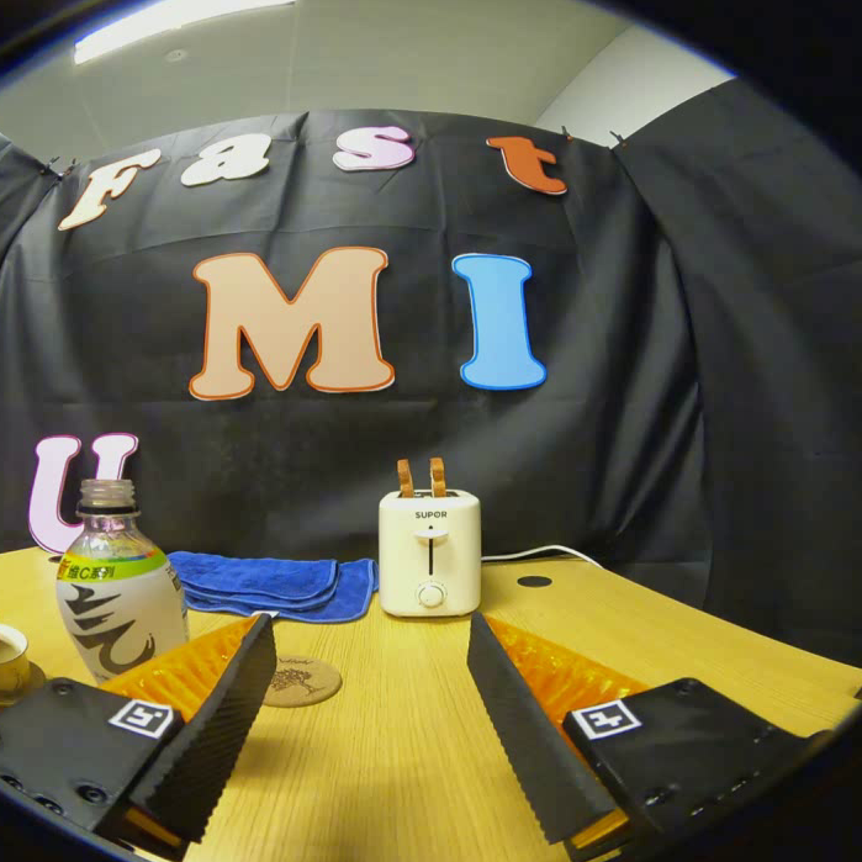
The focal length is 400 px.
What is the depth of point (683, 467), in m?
0.698
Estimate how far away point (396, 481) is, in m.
0.736
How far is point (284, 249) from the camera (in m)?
0.674
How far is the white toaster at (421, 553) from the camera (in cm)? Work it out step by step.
Real size: about 12.6 cm
Edges: (379, 553), (480, 553)
Size in the image = 480 - 379 = 101 px
Distance from the camera = focal length * real size / size in the image = 400 * 12.6 / 101 = 49.9 cm
